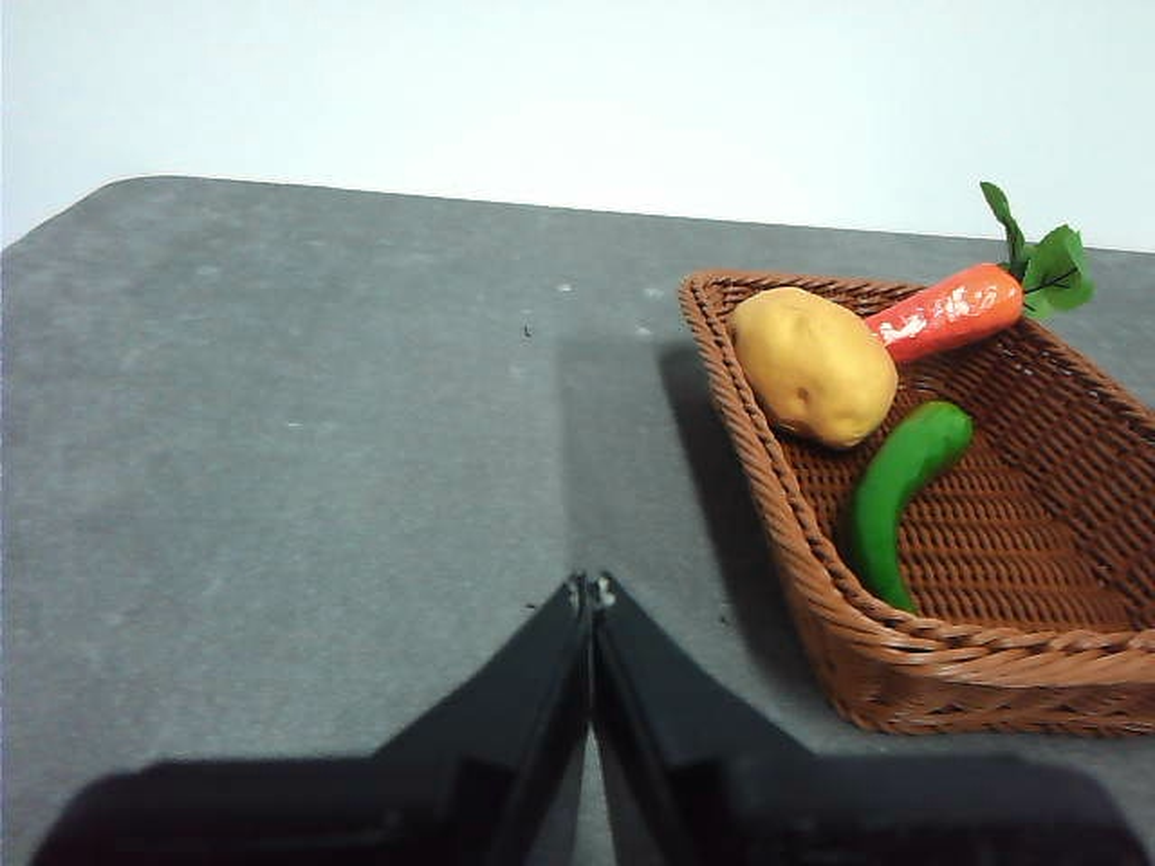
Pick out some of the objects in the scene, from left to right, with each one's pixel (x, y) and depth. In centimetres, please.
yellow potato: [814, 367], 37.0 cm
green chili pepper: [937, 433], 36.5 cm
orange carrot: [977, 302], 42.3 cm
brown wicker basket: [1029, 565], 34.0 cm

